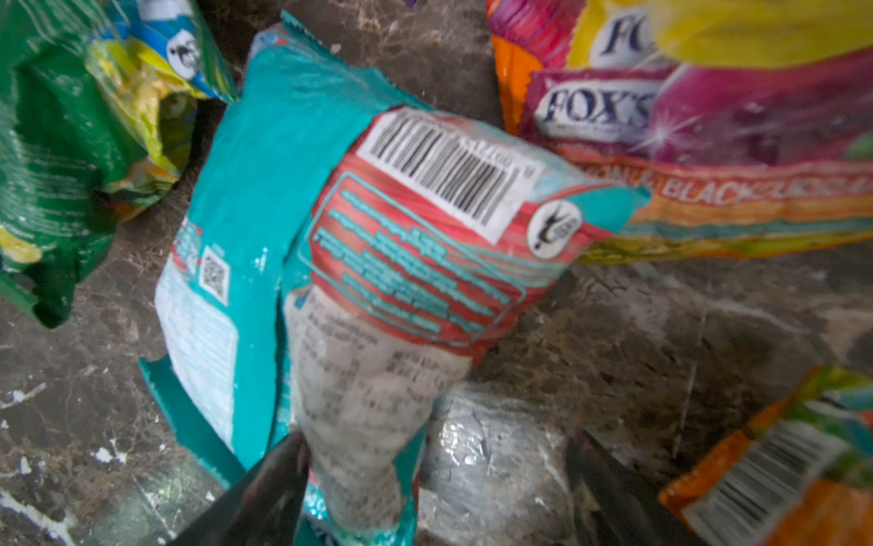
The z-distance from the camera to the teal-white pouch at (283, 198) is 7 centimeters.
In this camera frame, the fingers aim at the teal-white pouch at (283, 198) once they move up.
